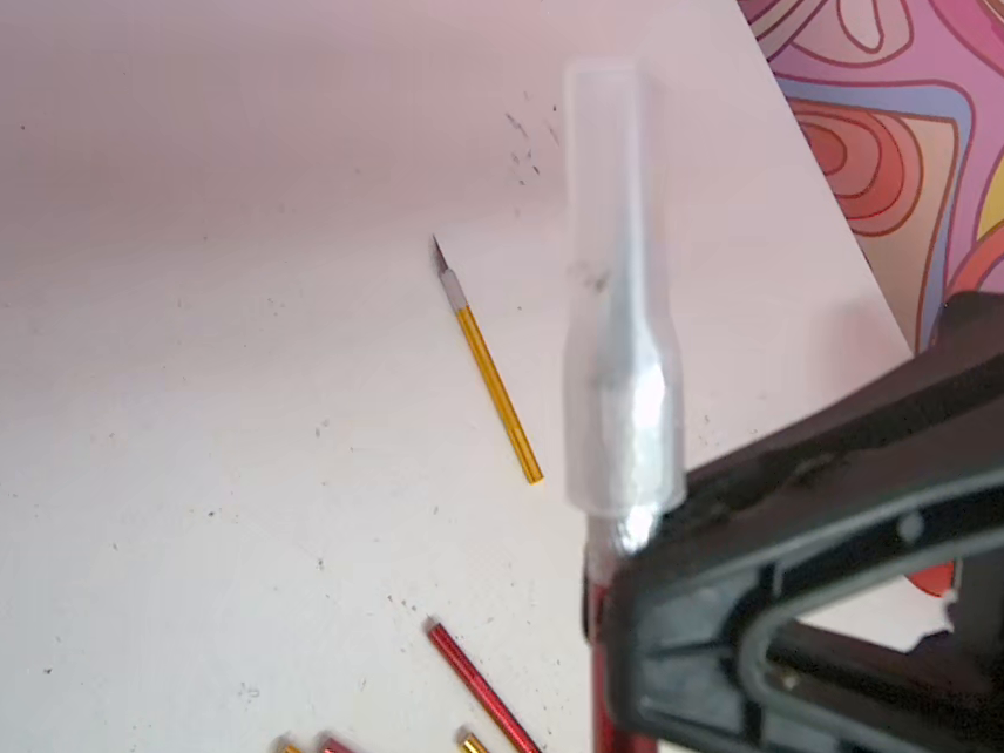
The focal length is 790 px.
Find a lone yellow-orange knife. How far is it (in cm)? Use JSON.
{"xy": [495, 385], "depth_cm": 40.8}
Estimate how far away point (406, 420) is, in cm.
37.7
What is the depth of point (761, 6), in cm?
75.6
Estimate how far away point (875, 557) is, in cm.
8.5
